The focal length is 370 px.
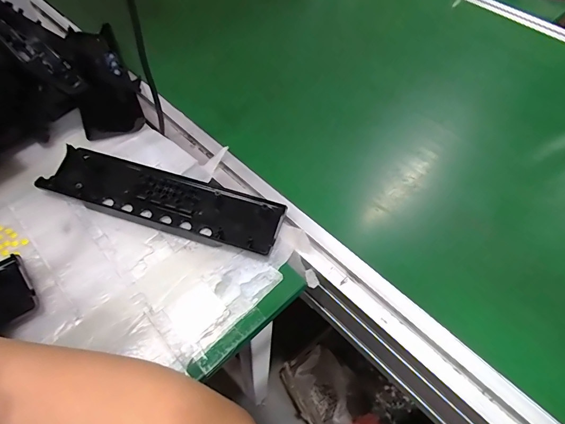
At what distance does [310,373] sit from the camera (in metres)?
0.83

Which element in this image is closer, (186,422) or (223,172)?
(186,422)

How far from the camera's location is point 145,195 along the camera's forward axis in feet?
1.28

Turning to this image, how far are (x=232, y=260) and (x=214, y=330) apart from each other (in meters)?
0.07

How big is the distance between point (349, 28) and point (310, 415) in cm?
118.2

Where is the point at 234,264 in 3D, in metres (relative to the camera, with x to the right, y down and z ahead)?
(-0.046, 0.050, 0.355)

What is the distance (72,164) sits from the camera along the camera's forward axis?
411 millimetres

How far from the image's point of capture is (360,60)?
4.508 feet

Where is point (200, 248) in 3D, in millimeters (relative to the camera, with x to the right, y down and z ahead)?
(-80, 36, 362)

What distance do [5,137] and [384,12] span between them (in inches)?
48.34

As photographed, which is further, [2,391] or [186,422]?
[186,422]

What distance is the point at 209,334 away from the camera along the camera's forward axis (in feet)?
1.05

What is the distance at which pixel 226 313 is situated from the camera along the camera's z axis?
32.9 cm

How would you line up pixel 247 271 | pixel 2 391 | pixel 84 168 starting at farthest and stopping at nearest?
pixel 84 168
pixel 247 271
pixel 2 391

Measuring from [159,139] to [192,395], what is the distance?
0.962 feet

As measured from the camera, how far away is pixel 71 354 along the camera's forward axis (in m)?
0.22

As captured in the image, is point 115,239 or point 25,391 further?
point 115,239

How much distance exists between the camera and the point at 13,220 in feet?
1.21

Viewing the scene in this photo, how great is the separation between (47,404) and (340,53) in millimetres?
1302

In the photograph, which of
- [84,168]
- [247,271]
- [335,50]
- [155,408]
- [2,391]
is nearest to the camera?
[2,391]

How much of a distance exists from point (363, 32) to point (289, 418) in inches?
48.98

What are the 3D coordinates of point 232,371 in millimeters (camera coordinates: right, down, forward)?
(-129, 416, 973)

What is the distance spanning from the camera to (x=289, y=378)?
0.83 m
